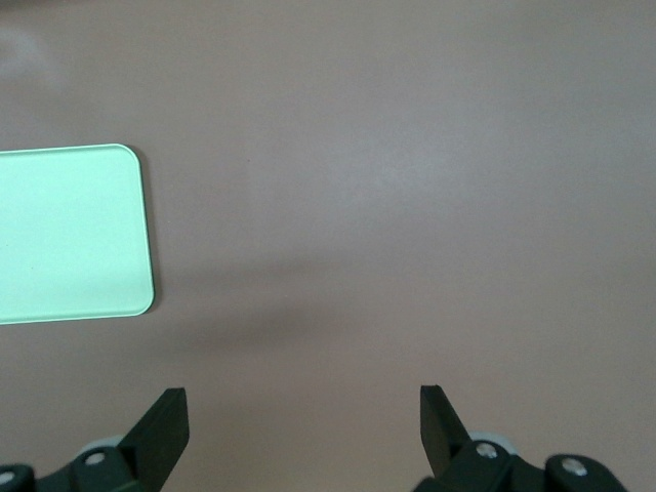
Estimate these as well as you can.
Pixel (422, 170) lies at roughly 605 mm from the camera.
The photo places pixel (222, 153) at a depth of 604 mm.
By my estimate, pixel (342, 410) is 643 mm from the camera.
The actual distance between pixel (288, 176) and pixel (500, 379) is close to 468 mm.
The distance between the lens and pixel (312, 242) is 617 mm.
